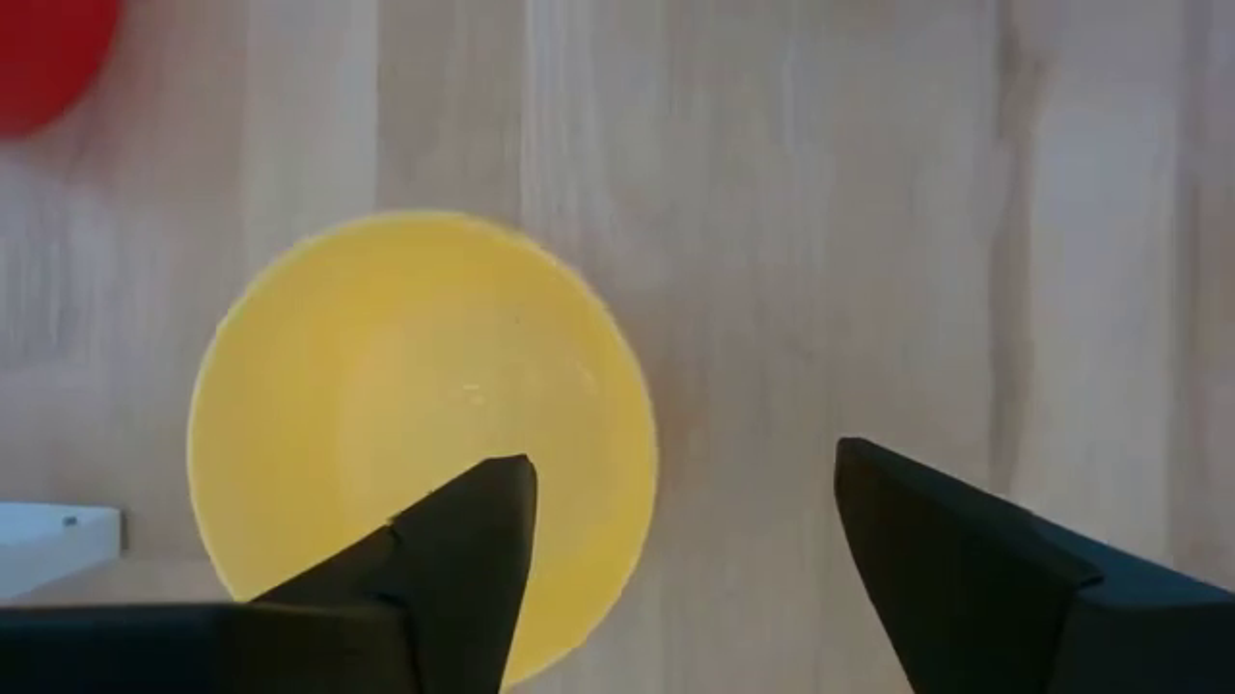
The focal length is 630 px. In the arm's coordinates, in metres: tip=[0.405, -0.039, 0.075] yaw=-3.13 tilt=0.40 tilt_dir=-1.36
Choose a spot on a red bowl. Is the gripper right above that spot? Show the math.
Red bowl: at (58, 31)
Spot straight below the gripper: (679, 426)
Error right in the picture ≈ -0.191 m
Error up in the picture ≈ 0.123 m
Picture right, in the arm's axes = (cos(yaw), sin(yaw)) = (cos(-3.13), sin(-3.13)) = (-1.000, -0.012)
Picture up, in the arm's axes = (-sin(yaw), cos(yaw)) = (0.012, -1.000)
Move = error right × picture right + error up × picture up = -0.191 × (-1.000, -0.012) + 0.123 × (0.012, -1.000) = (0.192, -0.121) m
New position = tip + move = (0.405, -0.039) + (0.192, -0.121) = (0.597, -0.160) m
Length of the move = √(0.192² + (-0.121)²) = 0.227 m
Lined up (within 0.02 m)? 0.227 ≥ 0.02, so no
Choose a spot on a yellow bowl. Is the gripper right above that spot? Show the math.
Yellow bowl: at (417, 353)
Spot straight below the gripper: (679, 426)
Error right in the picture ≈ -0.080 m
Error up in the picture ≈ 0.023 m
Picture right, in the arm's axes = (cos(yaw), sin(yaw)) = (cos(-3.13), sin(-3.13)) = (-1.000, -0.012)
Picture up, in the arm's axes = (-sin(yaw), cos(yaw)) = (0.012, -1.000)
Move = error right × picture right + error up × picture up = -0.080 × (-1.000, -0.012) + 0.023 × (0.012, -1.000) = (0.080, -0.022) m
New position = tip + move = (0.405, -0.039) + (0.080, -0.022) = (0.485, -0.061) m
Length of the move = √(0.080² + (-0.022)²) = 0.083 m
Lined up (within 0.02 m)? 0.083 ≥ 0.02, so no
